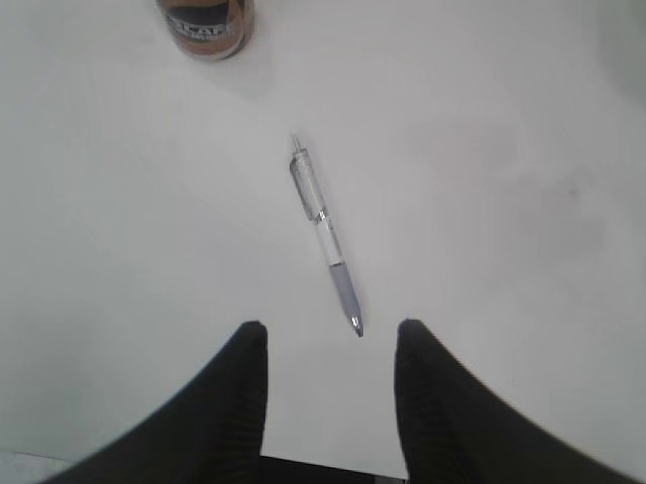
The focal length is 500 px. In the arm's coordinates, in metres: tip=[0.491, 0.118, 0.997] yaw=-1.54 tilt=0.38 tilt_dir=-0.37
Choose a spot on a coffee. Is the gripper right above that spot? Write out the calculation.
Coffee: pixel (212, 29)
Spot straight below the gripper: (276, 264)
Offset right in the image ≈ -0.042 m
Offset up in the image ≈ 0.139 m
Image right, in the arm's axes = (cos(yaw), sin(yaw)) = (cos(-1.54), sin(-1.54)) = (0.031, -1.000)
Image up, in the arm's axes = (-sin(yaw), cos(yaw)) = (1.000, 0.031)
Move = offset right * image right + offset up * image up = -0.042 * (0.031, -1.000) + 0.139 * (1.000, 0.031) = (0.138, 0.046) m
Target = tip + move = (0.491, 0.118) + (0.138, 0.046) = (0.629, 0.164) m
Distance to move = sqrt(0.138^2 + 0.046^2) = 0.145 m
Lined up (within 0.02 m)? 0.145 >= 0.02, so no
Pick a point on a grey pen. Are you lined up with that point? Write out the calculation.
Grey pen: pixel (301, 168)
Spot straight below the gripper: (276, 264)
Offset right in the image ≈ 0.016 m
Offset up in the image ≈ 0.067 m
Image right, in the arm's axes = (cos(yaw), sin(yaw)) = (cos(-1.54), sin(-1.54)) = (0.031, -1.000)
Image up, in the arm's axes = (-sin(yaw), cos(yaw)) = (1.000, 0.031)
Move = offset right * image right + offset up * image up = 0.016 * (0.031, -1.000) + 0.067 * (1.000, 0.031) = (0.067, -0.014) m
Target = tip + move = (0.491, 0.118) + (0.067, -0.014) = (0.558, 0.104) m
Distance to move = sqrt(0.067^2 + (-0.014)^2) = 0.068 m
Lined up (within 0.02 m)? 0.068 >= 0.02, so no
